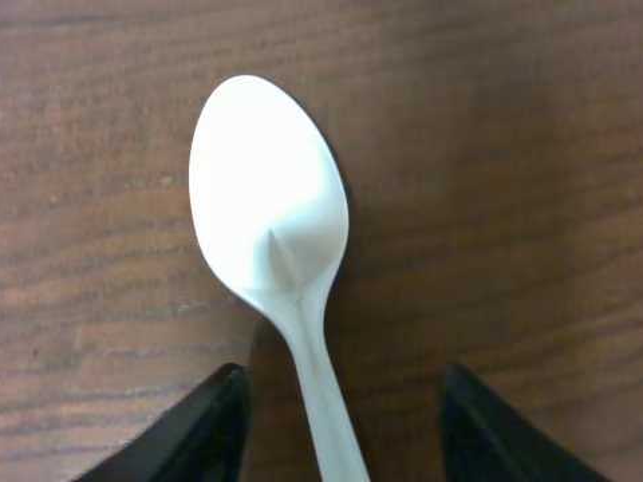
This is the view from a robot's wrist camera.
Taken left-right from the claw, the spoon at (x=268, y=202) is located 0.6 in to the left.
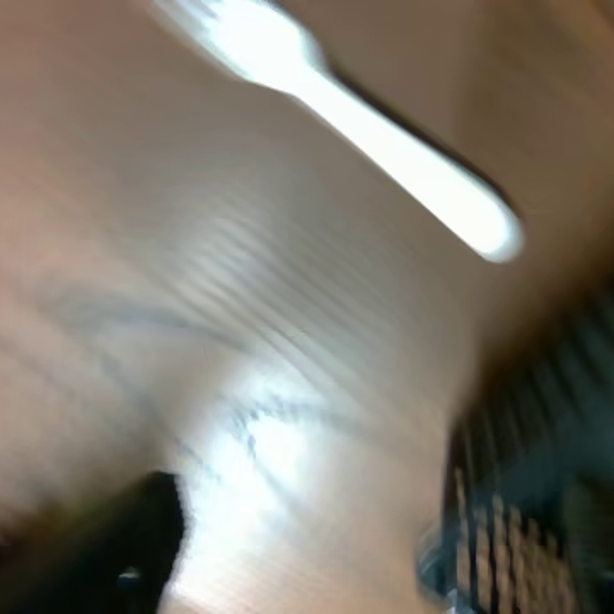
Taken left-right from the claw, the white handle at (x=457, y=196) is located 1.5 in to the right.
